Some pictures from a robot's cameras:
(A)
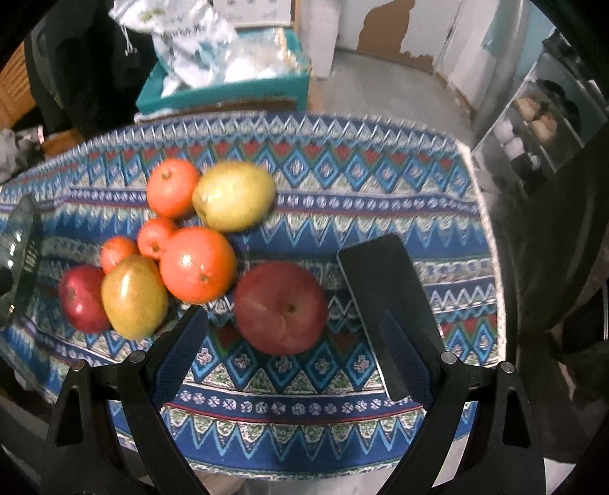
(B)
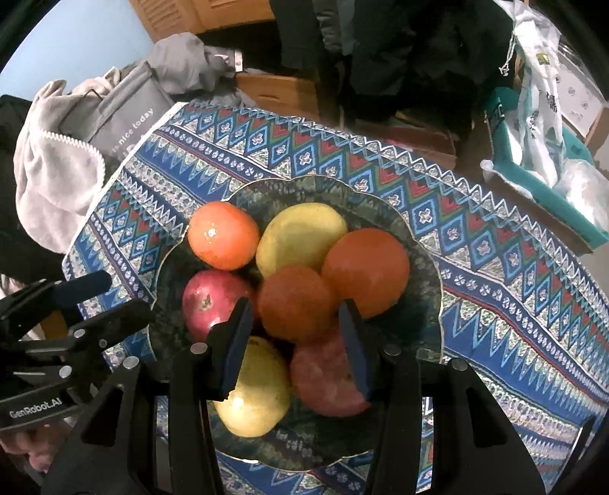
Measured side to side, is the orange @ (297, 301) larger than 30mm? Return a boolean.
True
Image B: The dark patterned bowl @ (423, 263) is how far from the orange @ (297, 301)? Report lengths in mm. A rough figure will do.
approx 94mm
